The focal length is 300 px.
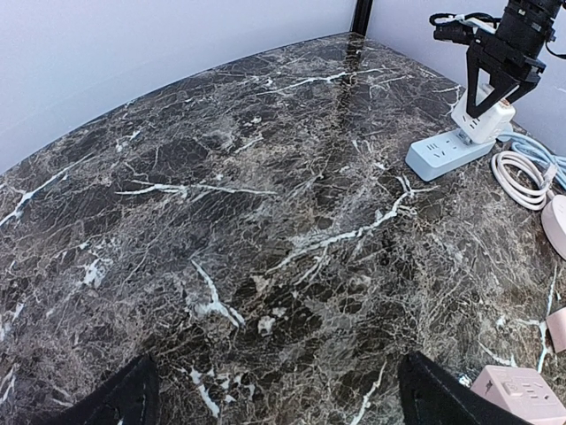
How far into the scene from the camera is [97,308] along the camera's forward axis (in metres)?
0.216

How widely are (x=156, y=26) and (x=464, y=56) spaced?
0.630 metres

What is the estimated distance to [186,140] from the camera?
13.64 inches

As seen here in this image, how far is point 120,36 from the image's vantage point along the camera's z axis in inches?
13.63

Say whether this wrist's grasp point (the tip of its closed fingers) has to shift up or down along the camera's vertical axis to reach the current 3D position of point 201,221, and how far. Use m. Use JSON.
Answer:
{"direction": "up", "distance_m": 0.047}

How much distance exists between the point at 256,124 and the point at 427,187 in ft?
0.732

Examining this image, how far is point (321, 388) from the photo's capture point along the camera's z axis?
19.4cm

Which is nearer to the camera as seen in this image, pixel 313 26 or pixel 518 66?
pixel 518 66

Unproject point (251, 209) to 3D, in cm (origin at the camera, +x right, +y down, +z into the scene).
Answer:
(-2.3, -0.4, 28.9)

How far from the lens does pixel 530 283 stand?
0.814ft

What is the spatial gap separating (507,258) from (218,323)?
12.08 inches

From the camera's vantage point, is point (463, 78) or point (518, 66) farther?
point (463, 78)

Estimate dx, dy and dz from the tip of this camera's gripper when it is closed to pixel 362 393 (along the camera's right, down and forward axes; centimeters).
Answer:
(6.1, 7.8, 9.9)

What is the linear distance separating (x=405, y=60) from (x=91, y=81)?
60.0 centimetres

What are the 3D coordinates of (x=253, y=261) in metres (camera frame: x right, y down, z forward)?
(-0.019, 0.040, 0.255)

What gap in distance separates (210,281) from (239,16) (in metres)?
0.458

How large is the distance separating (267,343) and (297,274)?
0.210ft

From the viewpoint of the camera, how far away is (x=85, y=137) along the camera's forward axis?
0.347 m

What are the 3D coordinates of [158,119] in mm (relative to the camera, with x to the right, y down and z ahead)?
(-156, -126, 372)

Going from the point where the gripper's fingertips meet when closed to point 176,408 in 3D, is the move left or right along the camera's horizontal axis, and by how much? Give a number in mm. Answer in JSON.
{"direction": "left", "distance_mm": 73}

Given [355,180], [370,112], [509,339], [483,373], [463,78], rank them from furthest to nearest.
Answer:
[463,78] → [370,112] → [355,180] → [509,339] → [483,373]

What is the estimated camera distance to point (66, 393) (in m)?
0.169

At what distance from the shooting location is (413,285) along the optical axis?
24.8 centimetres

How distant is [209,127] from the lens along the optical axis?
363 millimetres

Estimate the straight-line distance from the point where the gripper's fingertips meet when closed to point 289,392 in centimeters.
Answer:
12.3

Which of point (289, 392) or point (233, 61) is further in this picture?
point (233, 61)

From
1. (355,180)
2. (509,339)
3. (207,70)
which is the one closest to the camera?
(509,339)
